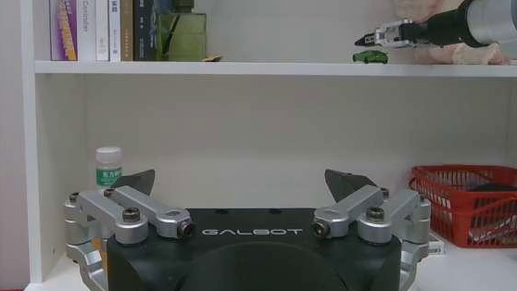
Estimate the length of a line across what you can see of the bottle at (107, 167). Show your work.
True size ≈ 3.9 cm
Endpoints: (97, 168), (122, 167)
Size in pixels = √((122 - 97)² + (168 - 167)²) = 25 px
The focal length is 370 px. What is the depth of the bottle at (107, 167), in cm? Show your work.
Distance = focal length × true size / size in pixels = 370 × 3.9 / 25 = 57.7 cm
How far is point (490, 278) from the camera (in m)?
0.588
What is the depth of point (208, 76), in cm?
79.4
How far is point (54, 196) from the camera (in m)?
0.609
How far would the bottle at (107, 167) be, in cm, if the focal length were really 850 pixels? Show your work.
Distance = focal length × true size / size in pixels = 850 × 3.9 / 25 = 132.6 cm
